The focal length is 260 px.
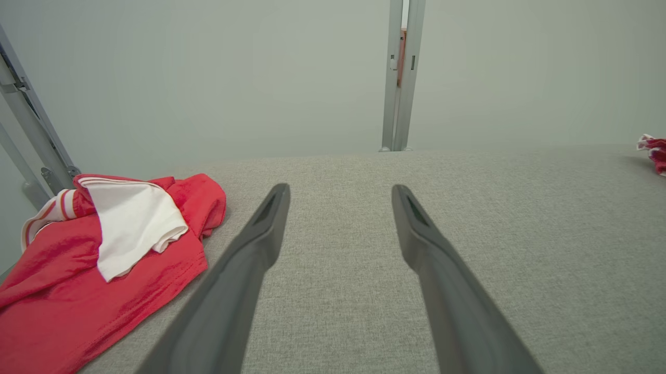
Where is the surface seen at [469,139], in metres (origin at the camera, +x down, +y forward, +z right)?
(-0.120, 0.769, 0.415)

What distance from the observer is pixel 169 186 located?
33.9cm

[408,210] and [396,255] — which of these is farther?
[396,255]

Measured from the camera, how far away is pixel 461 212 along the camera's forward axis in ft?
0.97

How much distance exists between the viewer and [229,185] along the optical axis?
375 millimetres

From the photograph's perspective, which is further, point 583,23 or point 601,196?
point 583,23

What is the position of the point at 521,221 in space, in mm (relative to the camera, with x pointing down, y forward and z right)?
(48, 281, 212)

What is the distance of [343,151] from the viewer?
0.79m

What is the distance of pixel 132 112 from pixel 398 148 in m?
0.78

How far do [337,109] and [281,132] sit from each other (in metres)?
0.18

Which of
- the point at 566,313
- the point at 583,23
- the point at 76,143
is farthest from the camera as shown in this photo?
the point at 76,143

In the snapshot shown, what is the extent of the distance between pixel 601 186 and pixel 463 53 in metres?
0.46

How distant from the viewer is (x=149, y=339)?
0.19m

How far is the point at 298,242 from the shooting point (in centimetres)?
26.7

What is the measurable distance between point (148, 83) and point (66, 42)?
21.1 cm

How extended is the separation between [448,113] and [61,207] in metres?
0.81

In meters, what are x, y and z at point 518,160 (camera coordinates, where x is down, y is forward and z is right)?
(-0.031, 0.419, 0.311)

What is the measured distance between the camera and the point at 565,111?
2.388ft

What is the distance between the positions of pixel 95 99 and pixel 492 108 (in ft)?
3.65

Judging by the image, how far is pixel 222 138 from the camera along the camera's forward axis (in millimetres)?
749

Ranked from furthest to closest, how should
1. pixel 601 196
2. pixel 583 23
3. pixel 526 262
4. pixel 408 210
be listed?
1. pixel 583 23
2. pixel 601 196
3. pixel 526 262
4. pixel 408 210

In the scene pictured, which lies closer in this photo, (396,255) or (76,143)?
(396,255)

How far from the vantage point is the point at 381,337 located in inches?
7.39
